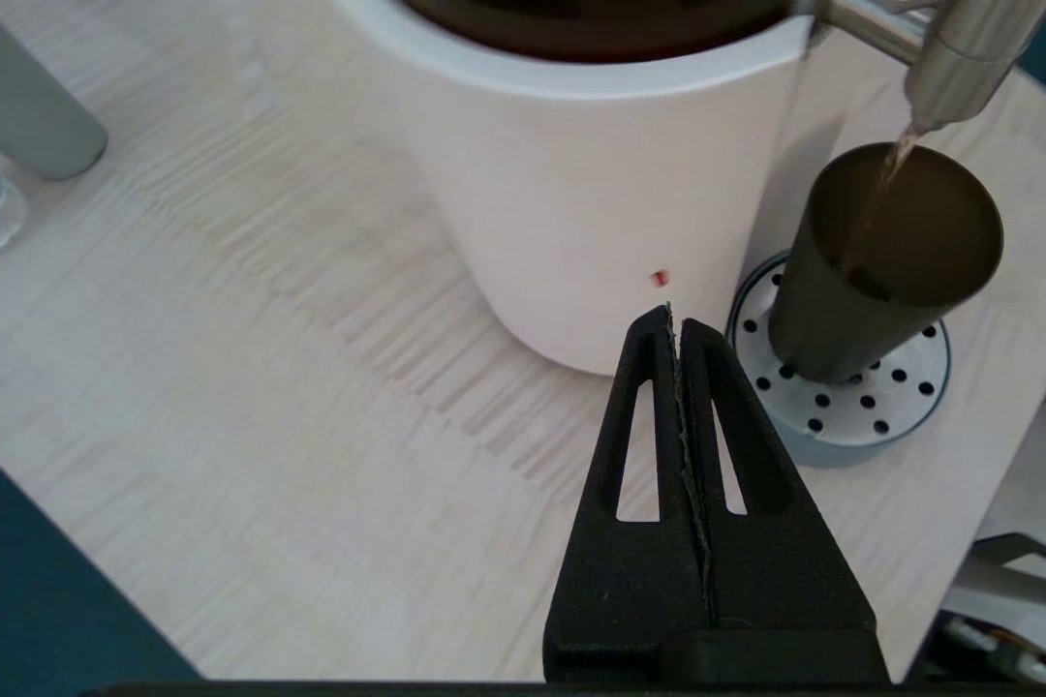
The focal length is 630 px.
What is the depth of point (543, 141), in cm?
19.5
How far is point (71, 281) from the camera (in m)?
0.447
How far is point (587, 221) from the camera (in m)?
0.232
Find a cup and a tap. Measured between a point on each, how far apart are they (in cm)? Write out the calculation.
Cup: pixel (855, 308), depth ≈ 24.4 cm
Tap: pixel (958, 40), depth ≈ 16.8 cm
Offset across the image ≈ 6.6 cm
Depth offset = 24.4 − 16.8 = 7.6 cm
Distance = √(offset across the image² + depth offset²) = √(6.6² + 7.6²) = 10.1 cm
